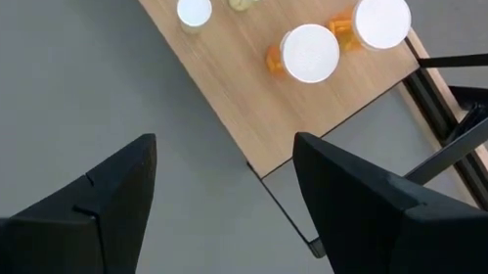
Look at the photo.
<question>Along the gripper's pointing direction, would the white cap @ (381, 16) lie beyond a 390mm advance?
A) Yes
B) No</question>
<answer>B</answer>
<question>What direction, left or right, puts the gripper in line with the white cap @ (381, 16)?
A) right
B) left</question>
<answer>A</answer>
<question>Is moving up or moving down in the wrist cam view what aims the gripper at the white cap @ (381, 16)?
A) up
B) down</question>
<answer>A</answer>
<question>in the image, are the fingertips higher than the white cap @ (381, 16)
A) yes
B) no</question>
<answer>B</answer>
